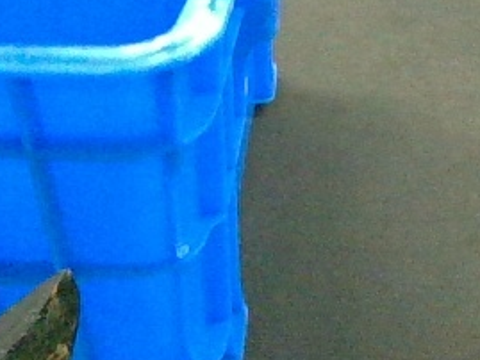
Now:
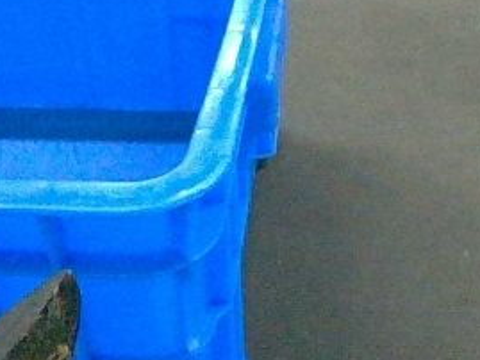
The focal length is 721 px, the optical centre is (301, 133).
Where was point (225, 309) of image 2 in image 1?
[219, 219]
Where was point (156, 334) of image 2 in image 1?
[141, 233]
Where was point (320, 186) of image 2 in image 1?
[321, 132]
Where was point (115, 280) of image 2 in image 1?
[94, 165]
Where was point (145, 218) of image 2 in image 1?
[127, 87]
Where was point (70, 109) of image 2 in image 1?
hidden
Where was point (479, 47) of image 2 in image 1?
out of view
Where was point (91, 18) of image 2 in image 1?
out of view
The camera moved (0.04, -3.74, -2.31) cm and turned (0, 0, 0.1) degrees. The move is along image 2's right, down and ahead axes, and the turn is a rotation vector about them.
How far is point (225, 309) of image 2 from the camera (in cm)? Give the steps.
Match in image 1: (219, 219)
Lens distortion: small
Corrected for the turn = (219, 219) rotated by (0, 0, -0.1) degrees = (219, 219)
Disparity in y = 219 - 309 = -90 px
Pixels from centre = 219 - 133 = 86 px
Depth = (focal length * move down - pixels from centre * move ahead) / disparity = (721 * (-3.74) - 86 * (-2.31)) / (-90) = (-2696.54 - (-198.66)) / (-90) = -2497.88 / (-90) = 27.8 cm
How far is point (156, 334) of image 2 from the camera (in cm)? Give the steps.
Match in image 1: (141, 233)
Lens distortion: small
Corrected for the turn = (141, 233) rotated by (0, 0, -0.1) degrees = (141, 233)
Disparity in y = 233 - 334 = -101 px
Pixels from centre = 233 - 133 = 100 px
Depth = (focal length * move down - pixels from centre * move ahead) / disparity = (721 * (-3.74) - 100 * (-2.31)) / (-101) = (-2696.54 - (-231)) / (-101) = -2465.54 / (-101) = 24.4 cm
